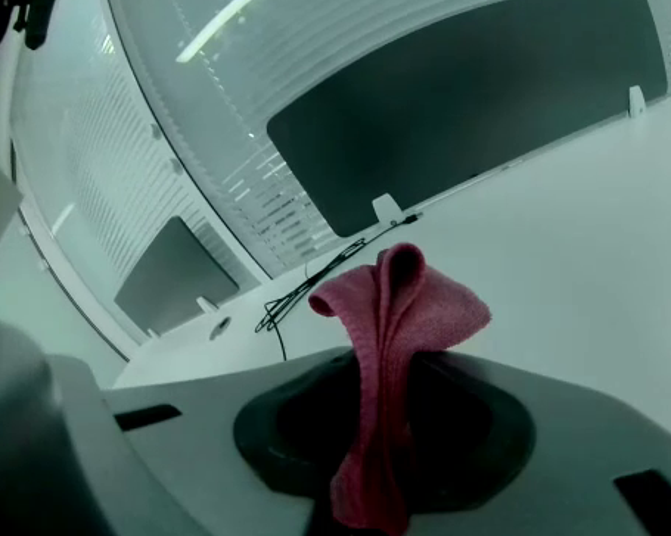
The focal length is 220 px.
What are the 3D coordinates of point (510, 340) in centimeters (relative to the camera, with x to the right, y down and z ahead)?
(11.6, 5.5, 12.2)

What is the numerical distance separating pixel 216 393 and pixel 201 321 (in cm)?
70.3

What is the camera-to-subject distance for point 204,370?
397 millimetres

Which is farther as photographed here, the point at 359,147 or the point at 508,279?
the point at 359,147

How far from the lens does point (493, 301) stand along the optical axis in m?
0.15

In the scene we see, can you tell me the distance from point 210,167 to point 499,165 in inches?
22.08

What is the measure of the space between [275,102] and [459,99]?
306 mm

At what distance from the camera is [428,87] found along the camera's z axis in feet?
0.75

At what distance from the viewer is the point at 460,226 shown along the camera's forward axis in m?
0.25

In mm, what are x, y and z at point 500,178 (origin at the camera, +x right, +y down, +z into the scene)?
(253, -135, 265)

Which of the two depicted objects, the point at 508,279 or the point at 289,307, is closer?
the point at 508,279

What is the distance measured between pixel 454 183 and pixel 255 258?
455mm

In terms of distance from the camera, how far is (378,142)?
29.4cm

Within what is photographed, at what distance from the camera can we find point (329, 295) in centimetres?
11.2

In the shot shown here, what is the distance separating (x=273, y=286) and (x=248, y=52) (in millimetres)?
463

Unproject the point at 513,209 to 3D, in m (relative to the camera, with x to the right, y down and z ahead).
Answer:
(0.209, -0.065, 0.203)

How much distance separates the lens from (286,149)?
332 mm

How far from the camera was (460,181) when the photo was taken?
0.30 meters

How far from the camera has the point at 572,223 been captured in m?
0.13

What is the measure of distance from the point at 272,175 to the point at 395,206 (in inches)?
9.68

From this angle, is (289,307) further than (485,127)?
Yes
